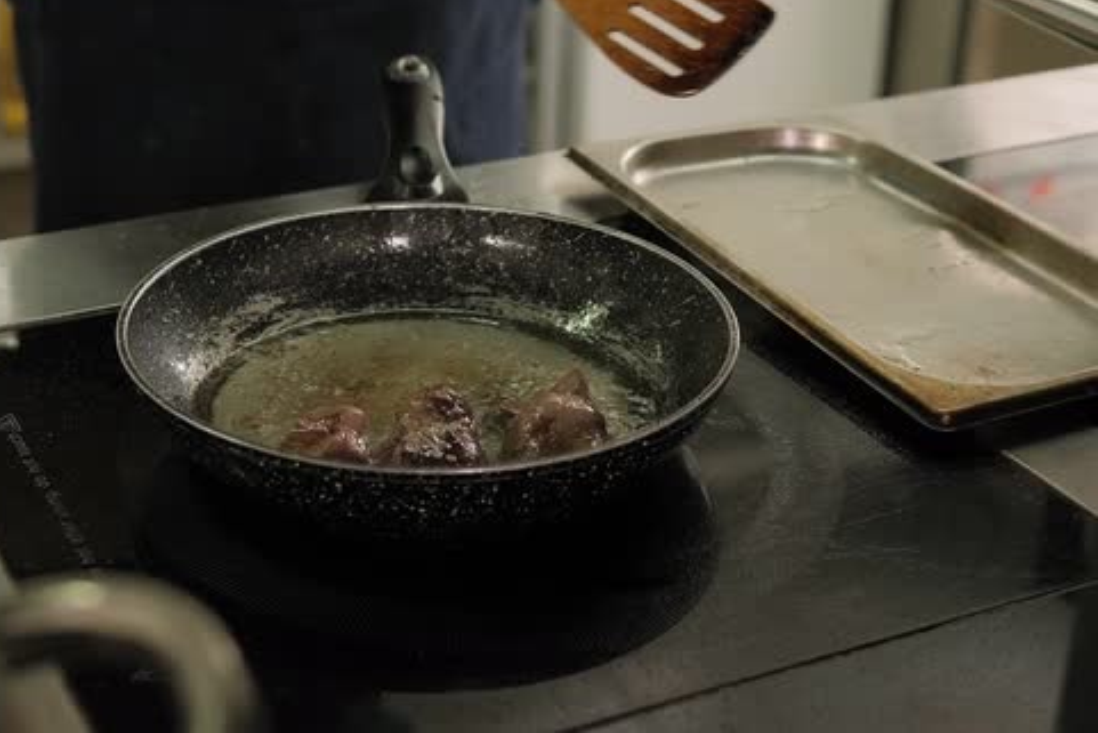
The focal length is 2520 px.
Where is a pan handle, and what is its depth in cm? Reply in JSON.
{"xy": [416, 135], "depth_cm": 126.4}
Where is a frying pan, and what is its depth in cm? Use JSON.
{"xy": [428, 277], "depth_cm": 122.0}
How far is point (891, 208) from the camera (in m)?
1.320
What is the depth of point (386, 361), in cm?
115.4
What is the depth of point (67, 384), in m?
1.155
